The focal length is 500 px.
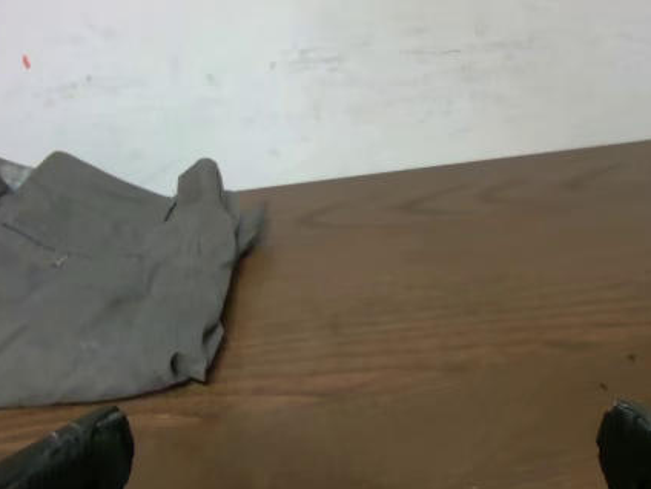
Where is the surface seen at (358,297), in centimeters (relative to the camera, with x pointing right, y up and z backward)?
(2.8, -4.4, -41.0)

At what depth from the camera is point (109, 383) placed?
0.321m

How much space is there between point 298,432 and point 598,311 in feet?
0.797

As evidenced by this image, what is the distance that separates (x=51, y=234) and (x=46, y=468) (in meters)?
0.432

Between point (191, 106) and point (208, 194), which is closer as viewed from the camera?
point (208, 194)

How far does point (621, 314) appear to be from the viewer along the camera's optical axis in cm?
36.2

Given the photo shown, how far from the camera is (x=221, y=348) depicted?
37.3 cm

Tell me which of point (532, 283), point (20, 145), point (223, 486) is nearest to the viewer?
point (223, 486)

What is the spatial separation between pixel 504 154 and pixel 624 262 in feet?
0.846

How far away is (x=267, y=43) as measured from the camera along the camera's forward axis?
537 mm

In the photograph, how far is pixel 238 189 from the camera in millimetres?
613

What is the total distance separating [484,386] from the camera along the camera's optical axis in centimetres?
31.5

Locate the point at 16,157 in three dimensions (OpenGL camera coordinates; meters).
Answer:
(-0.330, 0.093, -0.560)

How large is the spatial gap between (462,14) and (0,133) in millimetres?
510

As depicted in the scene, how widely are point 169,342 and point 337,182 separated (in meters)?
0.340

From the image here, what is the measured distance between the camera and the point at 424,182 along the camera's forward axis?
597 mm

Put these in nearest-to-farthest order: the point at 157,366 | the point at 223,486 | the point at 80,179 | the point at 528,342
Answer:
the point at 223,486 < the point at 157,366 < the point at 528,342 < the point at 80,179

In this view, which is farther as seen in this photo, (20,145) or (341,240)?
(20,145)

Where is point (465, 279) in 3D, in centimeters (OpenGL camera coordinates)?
(12.1, -3.0, -42.0)

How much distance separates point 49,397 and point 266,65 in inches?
14.98

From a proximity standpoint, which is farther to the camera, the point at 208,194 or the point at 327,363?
the point at 208,194

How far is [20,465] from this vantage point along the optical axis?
0.070 m

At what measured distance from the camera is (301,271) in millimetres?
452
